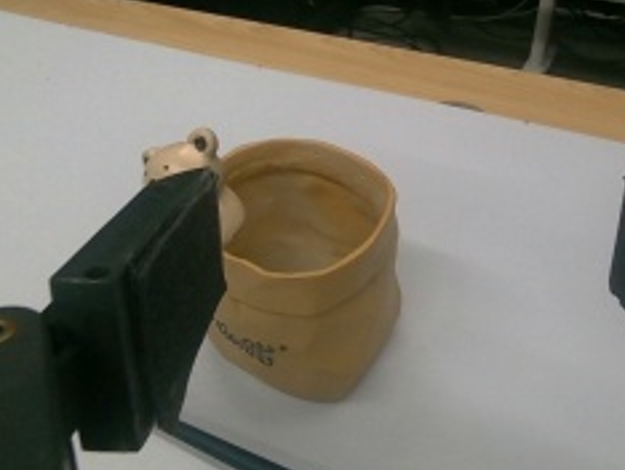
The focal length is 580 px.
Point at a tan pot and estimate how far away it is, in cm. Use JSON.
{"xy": [308, 311], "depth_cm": 18.7}
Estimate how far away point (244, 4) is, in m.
1.56
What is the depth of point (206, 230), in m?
0.09
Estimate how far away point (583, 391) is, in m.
0.22
